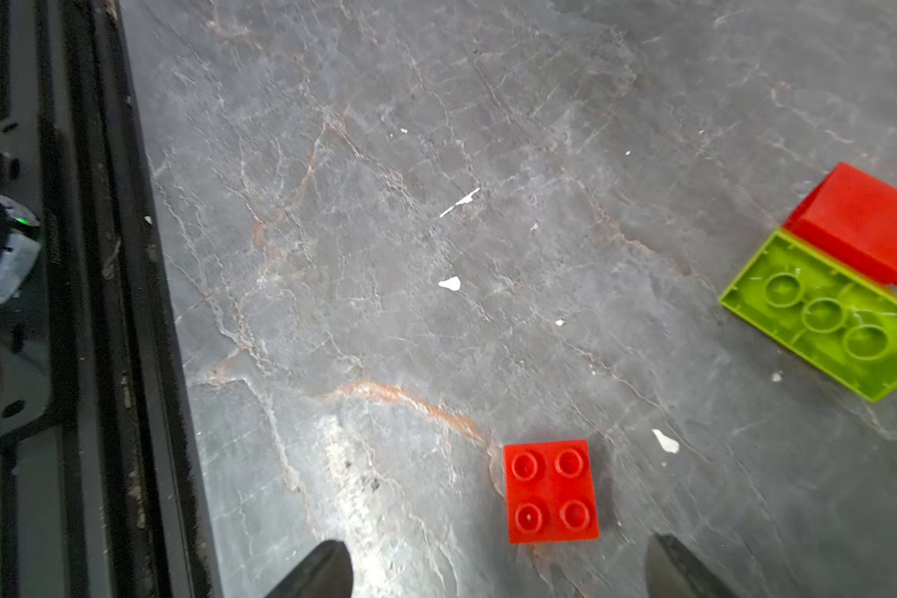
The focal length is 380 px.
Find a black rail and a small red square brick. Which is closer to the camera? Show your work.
Black rail: pixel (81, 354), depth ≈ 19.1 cm
Small red square brick: pixel (551, 490), depth ≈ 13.8 cm
Compare the depths: 13.8 < 19.1
Closer to the camera: small red square brick
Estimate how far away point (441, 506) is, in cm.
15.7
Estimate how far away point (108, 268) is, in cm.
21.5
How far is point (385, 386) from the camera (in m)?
0.175
